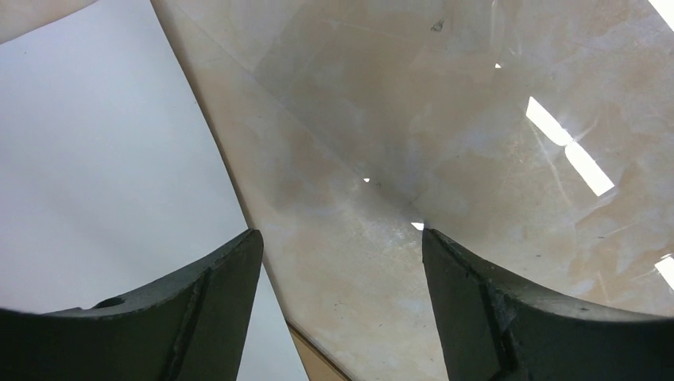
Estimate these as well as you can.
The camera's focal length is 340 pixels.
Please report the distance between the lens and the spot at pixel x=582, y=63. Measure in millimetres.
Approximately 112 mm.
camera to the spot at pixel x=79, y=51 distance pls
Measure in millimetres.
About 155 mm.
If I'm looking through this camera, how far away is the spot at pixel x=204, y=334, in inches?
That's 3.4 in.
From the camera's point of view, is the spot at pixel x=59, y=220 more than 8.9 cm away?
yes
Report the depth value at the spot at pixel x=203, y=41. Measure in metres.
0.141 m.
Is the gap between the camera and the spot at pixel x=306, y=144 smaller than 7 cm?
no
